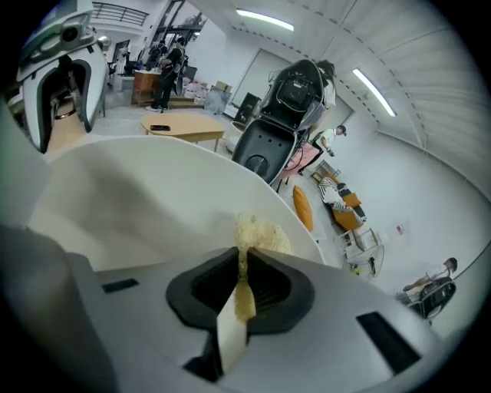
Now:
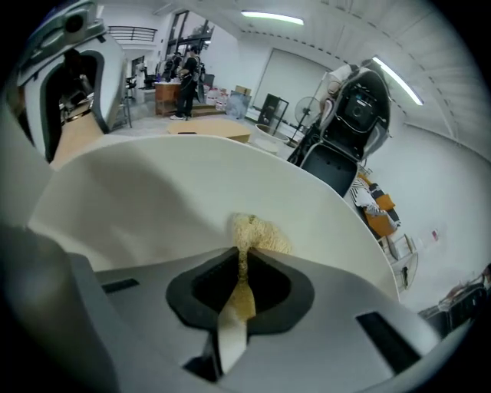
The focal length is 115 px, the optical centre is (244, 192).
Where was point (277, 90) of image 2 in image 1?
[257, 90]
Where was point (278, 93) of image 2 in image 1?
[258, 93]
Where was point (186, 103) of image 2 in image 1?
[164, 94]
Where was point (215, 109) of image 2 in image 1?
[193, 102]
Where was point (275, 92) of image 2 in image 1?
[255, 91]
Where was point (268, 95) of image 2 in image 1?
[248, 94]
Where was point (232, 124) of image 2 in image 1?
[207, 120]
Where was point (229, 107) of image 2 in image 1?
[208, 102]
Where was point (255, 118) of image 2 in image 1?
[233, 115]
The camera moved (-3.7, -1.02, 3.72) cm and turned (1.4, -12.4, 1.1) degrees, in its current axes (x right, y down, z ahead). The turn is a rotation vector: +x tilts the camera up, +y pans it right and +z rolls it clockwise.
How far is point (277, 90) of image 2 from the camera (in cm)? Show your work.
Match in image 1: (257, 90)
Lens distortion: too large to triangulate
Estimated depth ~ 304.0 cm
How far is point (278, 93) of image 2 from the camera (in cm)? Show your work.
Match in image 1: (258, 93)
Lens distortion: too large to triangulate
Estimated depth ~ 306.6 cm
